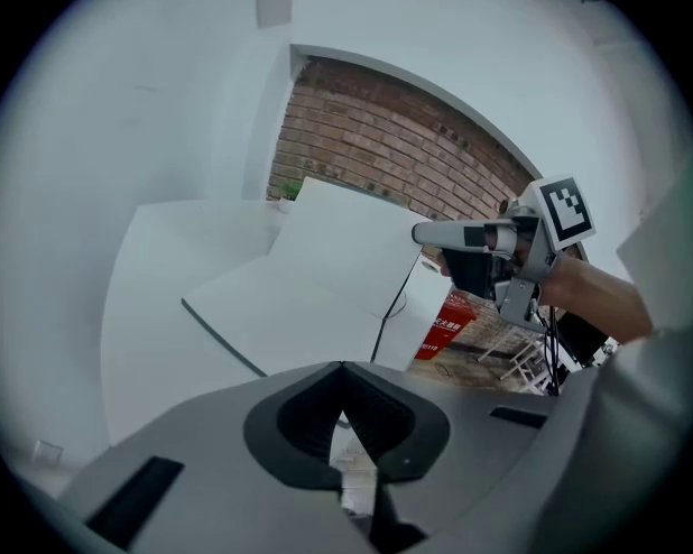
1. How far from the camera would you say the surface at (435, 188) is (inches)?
29.7 in or so.
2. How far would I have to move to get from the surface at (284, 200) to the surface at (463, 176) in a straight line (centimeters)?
My estimate is 88.6 cm.
